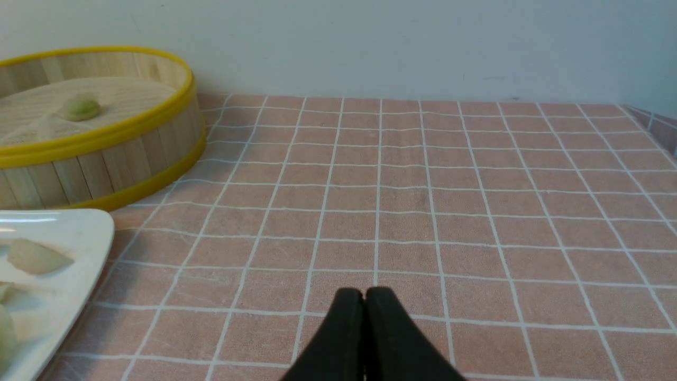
Query: Estimate the true distance between the point at 375,174 and the point at 238,226. Answer in a sentence.
Result: It comes to 14.1cm.
Query: Estimate how far the point at 656,304 lies from the point at 635,37 in the physical scene. Tell me briefly.
Result: approx 36.4cm
Query: Find the distance between the point at 431,196 and the camera. Tell me briefly.
Result: Looks like 42.4cm.
Query: closest to cam between the point at 656,304 and the point at 635,37? Answer in a sentence.
Result: The nearer one is the point at 656,304.
Query: Straight-line distance, the point at 431,196 to the point at 325,354? Tell me briefly.
Result: 35.0cm
Query: Does the point at 238,226 appear closer to the camera than the point at 325,354 in this picture? True or false?
Result: false
Query: Which one's further back, the point at 364,28 or the point at 375,174? Answer in a sentence.
Result: The point at 364,28 lies farther out.
